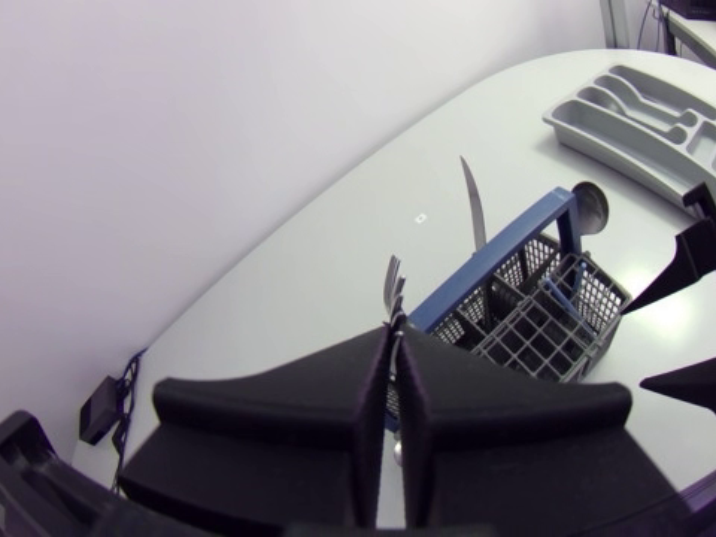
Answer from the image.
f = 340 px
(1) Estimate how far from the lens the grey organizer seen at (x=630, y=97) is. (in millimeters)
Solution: Estimated at 423 millimeters.
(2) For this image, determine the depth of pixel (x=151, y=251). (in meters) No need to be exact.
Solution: Around 0.66 meters.
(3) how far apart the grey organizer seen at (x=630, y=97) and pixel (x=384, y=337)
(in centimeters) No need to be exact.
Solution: About 69 centimeters apart.
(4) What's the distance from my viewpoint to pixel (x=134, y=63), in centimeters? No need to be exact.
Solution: About 43 centimeters.
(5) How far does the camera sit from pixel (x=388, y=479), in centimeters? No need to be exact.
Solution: It's roughly 34 centimeters from the lens.
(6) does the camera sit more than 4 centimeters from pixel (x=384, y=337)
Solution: Yes.
